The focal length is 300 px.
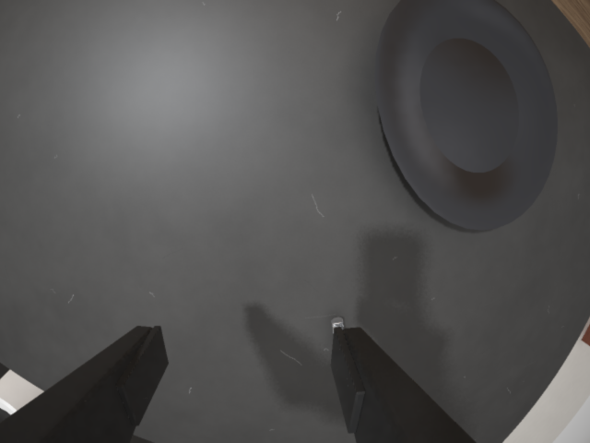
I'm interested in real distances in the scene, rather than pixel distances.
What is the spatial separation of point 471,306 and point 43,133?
0.35m

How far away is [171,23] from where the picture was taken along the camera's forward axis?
144 millimetres

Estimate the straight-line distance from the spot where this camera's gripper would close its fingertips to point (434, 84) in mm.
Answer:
185

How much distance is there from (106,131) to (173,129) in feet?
0.15

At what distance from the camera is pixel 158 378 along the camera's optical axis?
8.1 cm

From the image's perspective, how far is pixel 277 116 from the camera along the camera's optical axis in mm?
165

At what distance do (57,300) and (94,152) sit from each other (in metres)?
0.12

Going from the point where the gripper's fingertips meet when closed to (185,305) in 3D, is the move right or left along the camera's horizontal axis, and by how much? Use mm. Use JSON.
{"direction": "left", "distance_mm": 56}

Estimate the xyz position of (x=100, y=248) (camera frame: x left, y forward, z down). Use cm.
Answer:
(12.8, 16.8, 1.8)

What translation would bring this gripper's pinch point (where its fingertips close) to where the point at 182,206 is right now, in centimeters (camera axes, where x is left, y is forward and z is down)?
(5.1, 7.6, -5.2)

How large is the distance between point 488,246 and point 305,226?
148 mm

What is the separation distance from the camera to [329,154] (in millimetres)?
173

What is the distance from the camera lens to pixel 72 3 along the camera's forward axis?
127mm

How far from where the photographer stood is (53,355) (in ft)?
0.59

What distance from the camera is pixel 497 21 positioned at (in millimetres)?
151

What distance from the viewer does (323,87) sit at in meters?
0.16

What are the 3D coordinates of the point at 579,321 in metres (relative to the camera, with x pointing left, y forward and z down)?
(-0.378, 0.254, 0.129)

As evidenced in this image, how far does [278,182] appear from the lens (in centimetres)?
17.3

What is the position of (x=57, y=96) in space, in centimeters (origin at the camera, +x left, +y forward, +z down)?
(15.5, 14.2, -8.4)

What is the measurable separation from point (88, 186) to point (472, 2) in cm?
29.0

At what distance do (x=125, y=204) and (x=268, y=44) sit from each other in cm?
13.0
